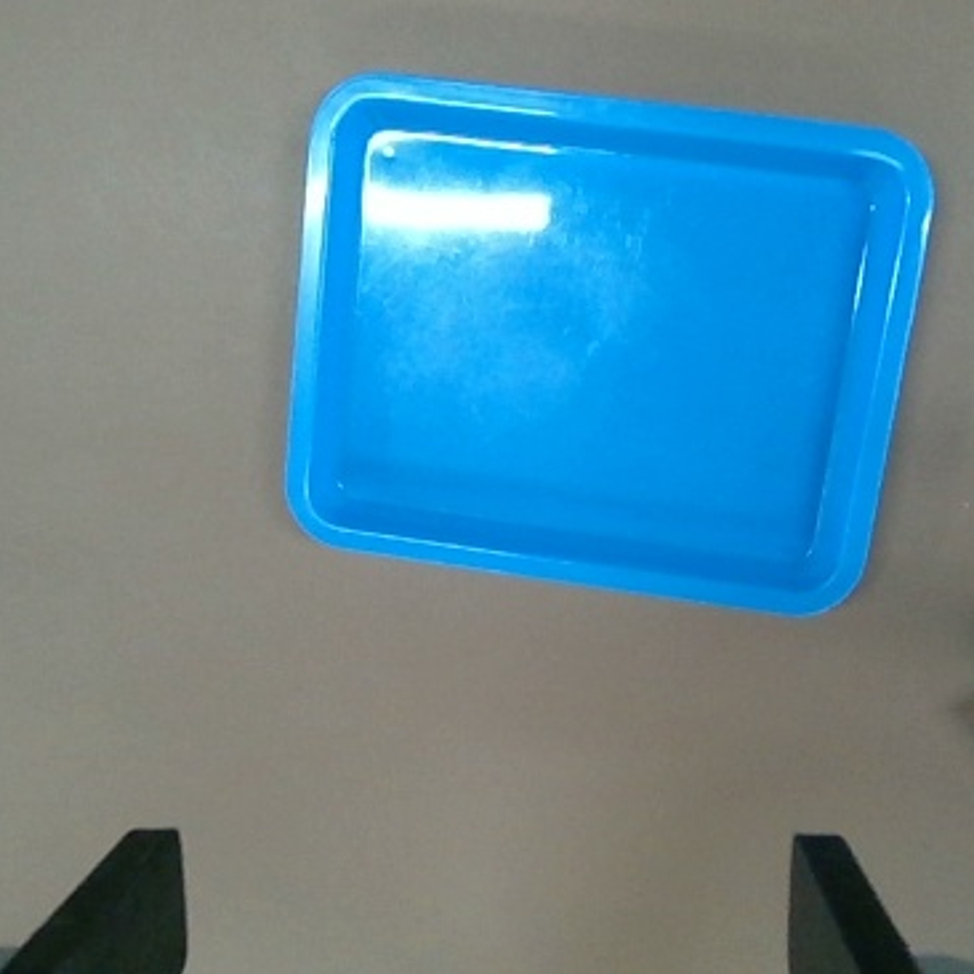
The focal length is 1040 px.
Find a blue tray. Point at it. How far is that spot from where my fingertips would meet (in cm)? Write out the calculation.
Where the fingertips would meet: pixel (486, 891), depth ≈ 16.4 cm
Blue tray: pixel (605, 328), depth ≈ 59.1 cm
Forward = object depth - fingertip depth = 59.1 - 16.4 = 42.7 cm
Right of the fingertips ≈ 4.1 cm
Down from the fingertips ≈ -16.1 cm
Total distance = √(forward² + right² + down²) = √(42.7² + 4.1² + (-16.1)²) = 45.8 cm
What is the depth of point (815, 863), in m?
0.140
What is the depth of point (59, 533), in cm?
64.9
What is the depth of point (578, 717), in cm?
64.2
